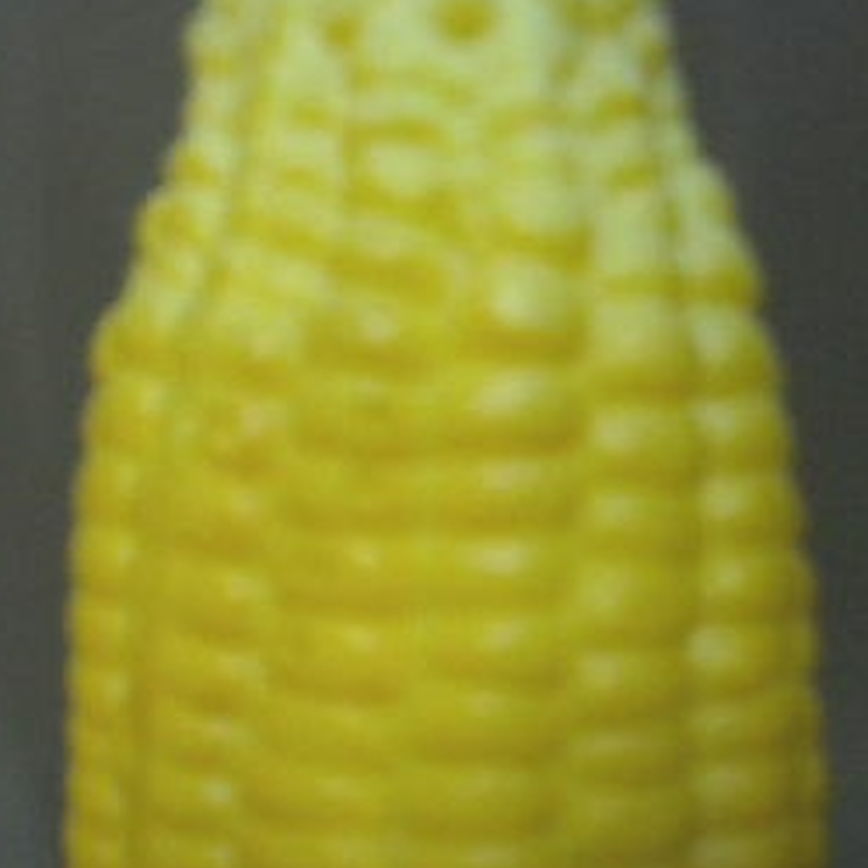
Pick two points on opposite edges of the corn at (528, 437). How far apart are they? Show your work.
Actual size ≈ 4.2 cm
Edge pixels: (82, 437), (789, 437)
Apparent size = 789 − 82 = 707 px
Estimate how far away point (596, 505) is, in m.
0.09
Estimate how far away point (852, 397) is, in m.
0.13
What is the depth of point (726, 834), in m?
0.09
